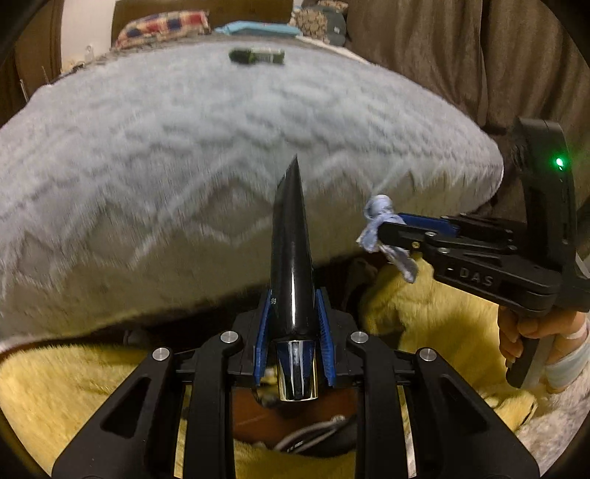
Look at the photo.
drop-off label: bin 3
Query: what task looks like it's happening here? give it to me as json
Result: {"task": "picking up and moving small items near a bed"}
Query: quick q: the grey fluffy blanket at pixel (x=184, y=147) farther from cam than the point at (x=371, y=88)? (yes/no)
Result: no
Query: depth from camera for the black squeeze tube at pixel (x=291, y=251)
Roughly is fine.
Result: 12 centimeters from the camera.
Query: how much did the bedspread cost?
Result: i can't tell what the bedspread cost from a photo.
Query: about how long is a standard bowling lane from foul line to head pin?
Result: 60 feet, about 18 m
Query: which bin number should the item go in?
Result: it should go in bin 3.
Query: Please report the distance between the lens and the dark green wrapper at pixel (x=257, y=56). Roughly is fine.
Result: Looks like 29 centimeters.
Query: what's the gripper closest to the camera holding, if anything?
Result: a shiny black tube with a metallic end
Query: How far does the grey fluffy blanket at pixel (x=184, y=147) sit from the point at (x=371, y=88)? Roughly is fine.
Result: 29 centimeters
